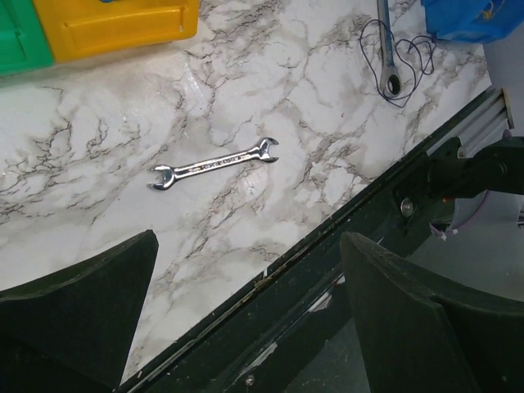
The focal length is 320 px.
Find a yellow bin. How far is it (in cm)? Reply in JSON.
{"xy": [80, 28], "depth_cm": 22.9}
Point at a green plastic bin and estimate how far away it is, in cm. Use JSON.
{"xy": [24, 49], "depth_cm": 21.7}
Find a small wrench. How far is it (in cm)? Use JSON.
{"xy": [259, 151], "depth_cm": 36.0}
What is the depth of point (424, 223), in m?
0.529
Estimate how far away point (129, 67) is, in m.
0.289
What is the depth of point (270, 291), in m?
0.379
